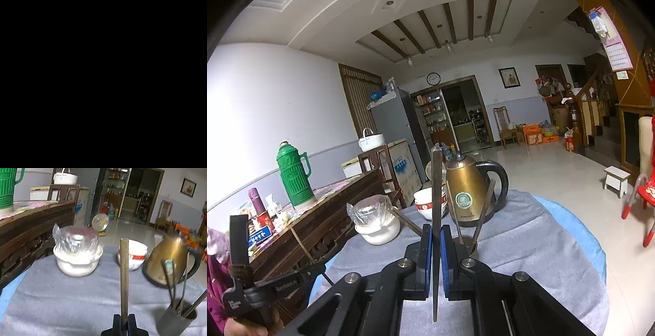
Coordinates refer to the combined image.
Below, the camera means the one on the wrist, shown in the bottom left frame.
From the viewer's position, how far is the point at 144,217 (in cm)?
467.3

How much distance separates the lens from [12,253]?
0.448 m

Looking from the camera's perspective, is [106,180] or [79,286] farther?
[106,180]

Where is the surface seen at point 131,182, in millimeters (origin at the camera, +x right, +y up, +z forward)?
(856, 2458, 4328)

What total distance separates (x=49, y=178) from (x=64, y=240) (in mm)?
2276

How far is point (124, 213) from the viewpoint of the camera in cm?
478.9

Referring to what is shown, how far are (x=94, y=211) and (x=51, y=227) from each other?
2620 mm

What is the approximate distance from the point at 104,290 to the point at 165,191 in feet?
14.877

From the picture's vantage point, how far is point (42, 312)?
12.47 inches

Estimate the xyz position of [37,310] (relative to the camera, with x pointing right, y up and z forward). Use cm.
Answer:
(-18.3, -14.5, 31.7)

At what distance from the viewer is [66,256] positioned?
0.404 m

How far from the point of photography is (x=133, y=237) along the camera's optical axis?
9.818ft

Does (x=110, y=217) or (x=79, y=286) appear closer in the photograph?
(x=79, y=286)

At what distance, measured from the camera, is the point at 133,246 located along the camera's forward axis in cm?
51.5

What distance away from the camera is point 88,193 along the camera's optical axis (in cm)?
248.7

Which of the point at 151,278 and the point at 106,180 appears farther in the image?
the point at 106,180

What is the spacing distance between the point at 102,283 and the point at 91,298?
85 millimetres
